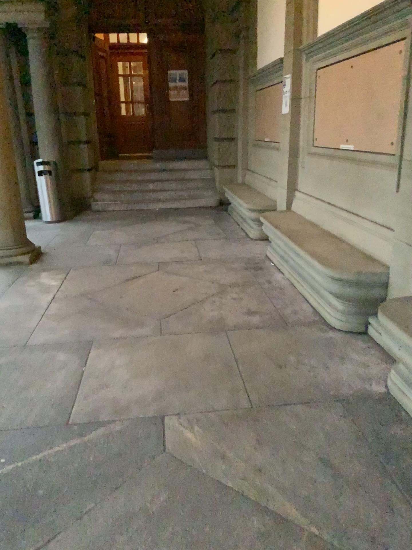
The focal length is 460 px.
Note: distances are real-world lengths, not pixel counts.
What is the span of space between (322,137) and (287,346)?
2.41m

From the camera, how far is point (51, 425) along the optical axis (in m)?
2.39

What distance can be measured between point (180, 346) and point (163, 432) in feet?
3.12

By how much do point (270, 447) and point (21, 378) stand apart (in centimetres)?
162

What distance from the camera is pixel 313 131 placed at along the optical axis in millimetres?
4848

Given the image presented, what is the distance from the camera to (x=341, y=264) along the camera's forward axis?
134 inches

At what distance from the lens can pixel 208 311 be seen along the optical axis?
150 inches

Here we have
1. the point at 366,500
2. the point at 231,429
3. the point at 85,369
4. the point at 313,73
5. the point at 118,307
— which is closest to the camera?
the point at 366,500

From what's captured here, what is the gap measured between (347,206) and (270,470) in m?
2.62

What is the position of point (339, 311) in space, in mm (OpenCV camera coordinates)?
(995, 316, 3389)

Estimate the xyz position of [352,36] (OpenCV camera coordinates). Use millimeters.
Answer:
(1210, -1914, 3762)

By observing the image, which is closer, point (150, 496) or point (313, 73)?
point (150, 496)

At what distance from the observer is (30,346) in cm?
329

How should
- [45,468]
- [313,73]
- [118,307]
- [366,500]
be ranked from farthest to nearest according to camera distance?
[313,73] → [118,307] → [45,468] → [366,500]

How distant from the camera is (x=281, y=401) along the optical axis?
2.54 meters

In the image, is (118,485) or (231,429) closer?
(118,485)

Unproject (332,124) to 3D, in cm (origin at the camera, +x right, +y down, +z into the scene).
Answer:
(120, -136, 431)

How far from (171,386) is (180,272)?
7.12 ft

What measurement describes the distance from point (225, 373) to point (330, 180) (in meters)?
2.43

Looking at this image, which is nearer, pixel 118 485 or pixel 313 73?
pixel 118 485

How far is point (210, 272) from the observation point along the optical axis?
477 cm

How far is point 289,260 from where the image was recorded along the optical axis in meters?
4.42

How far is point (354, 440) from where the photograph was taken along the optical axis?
221 centimetres
